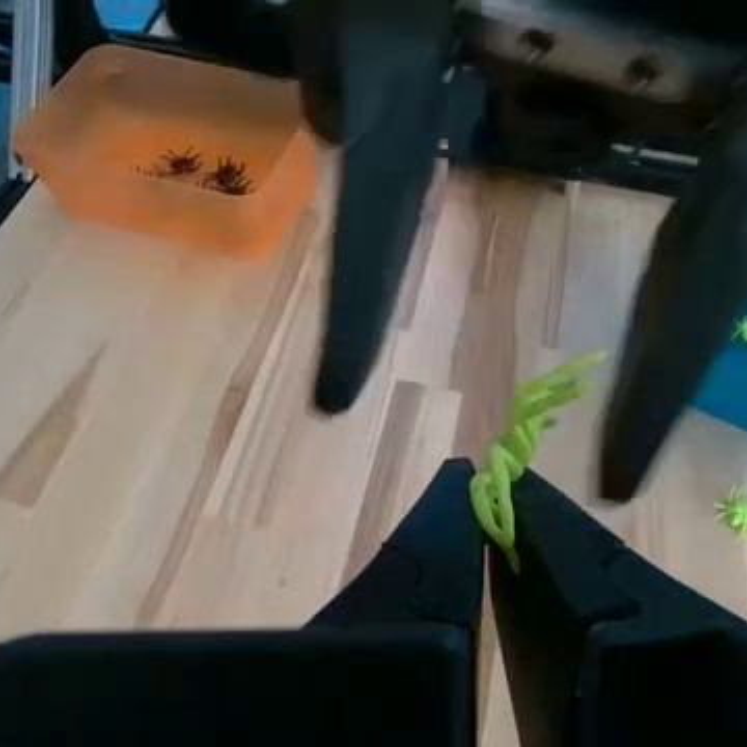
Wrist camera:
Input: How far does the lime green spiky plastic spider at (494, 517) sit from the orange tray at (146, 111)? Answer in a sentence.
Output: Measured in 3D, the distance from the orange tray at (146, 111) to the lime green spiky plastic spider at (494, 517) is 55.5 cm.
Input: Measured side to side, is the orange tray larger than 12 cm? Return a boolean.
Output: true
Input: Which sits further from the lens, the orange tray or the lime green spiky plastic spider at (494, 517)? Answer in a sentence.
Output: Ranking the lime green spiky plastic spider at (494, 517) and the orange tray by depth, the farther comes out as the orange tray.
